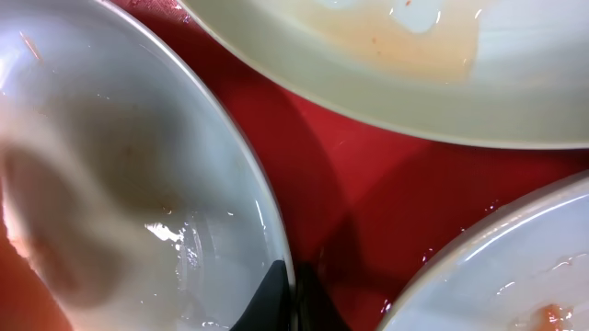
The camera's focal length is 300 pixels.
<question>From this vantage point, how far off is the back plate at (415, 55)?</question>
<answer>It's roughly 0.069 m from the lens.</answer>
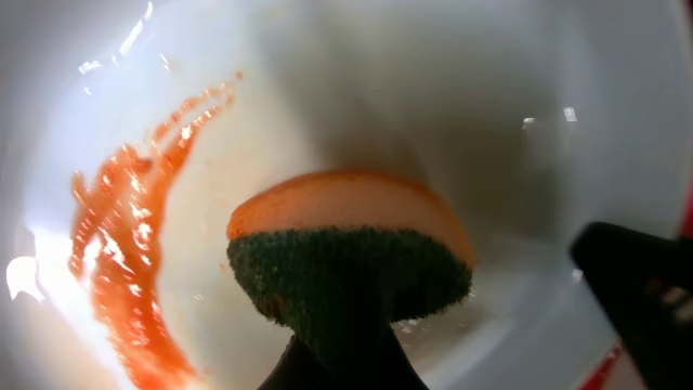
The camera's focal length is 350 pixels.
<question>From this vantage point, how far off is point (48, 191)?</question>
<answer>It's roughly 0.076 m from the lens.</answer>
